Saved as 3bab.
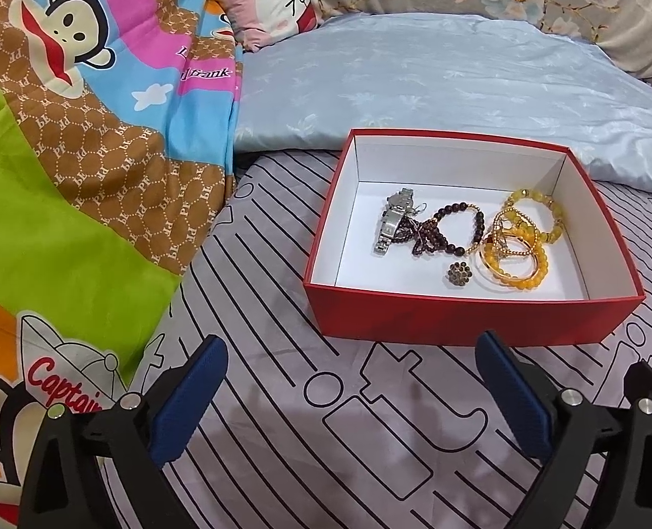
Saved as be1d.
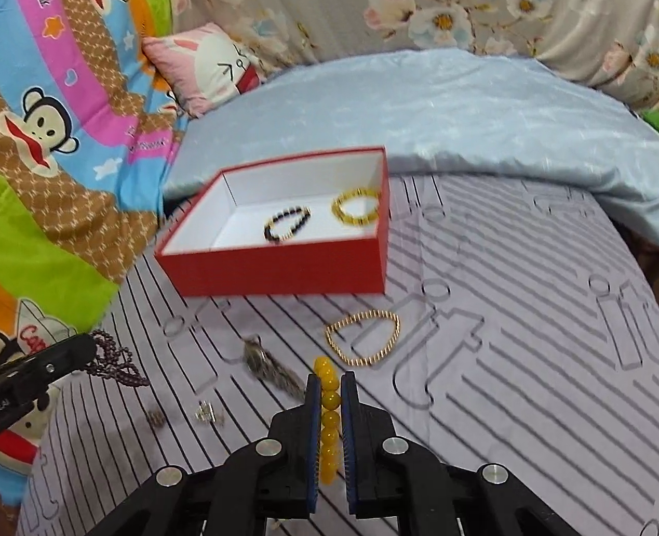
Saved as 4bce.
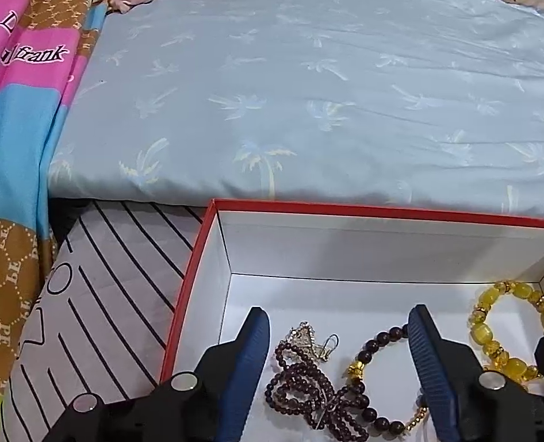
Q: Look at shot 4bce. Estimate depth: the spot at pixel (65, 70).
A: 305 mm
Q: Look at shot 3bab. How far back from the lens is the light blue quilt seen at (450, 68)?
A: 435 mm
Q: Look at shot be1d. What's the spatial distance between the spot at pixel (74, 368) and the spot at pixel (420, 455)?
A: 191 mm
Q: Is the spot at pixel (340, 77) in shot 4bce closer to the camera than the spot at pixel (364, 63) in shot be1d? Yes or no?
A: yes
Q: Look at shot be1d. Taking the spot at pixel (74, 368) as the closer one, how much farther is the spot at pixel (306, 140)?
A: 365 mm
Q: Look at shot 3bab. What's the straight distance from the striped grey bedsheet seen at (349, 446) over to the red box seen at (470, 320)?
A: 107 mm
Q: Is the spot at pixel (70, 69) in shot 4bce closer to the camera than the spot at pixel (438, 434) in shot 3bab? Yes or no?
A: no
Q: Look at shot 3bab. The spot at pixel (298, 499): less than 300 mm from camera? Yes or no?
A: yes
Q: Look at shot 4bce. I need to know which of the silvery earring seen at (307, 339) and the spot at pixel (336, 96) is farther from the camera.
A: the spot at pixel (336, 96)
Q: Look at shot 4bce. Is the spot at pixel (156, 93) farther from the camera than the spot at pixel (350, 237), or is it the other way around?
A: the spot at pixel (156, 93)
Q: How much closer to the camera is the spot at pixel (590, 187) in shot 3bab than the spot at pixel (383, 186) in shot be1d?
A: 109 mm
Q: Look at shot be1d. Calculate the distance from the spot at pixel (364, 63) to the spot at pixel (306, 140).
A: 653 mm
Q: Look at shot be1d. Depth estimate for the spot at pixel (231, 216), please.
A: 447 mm
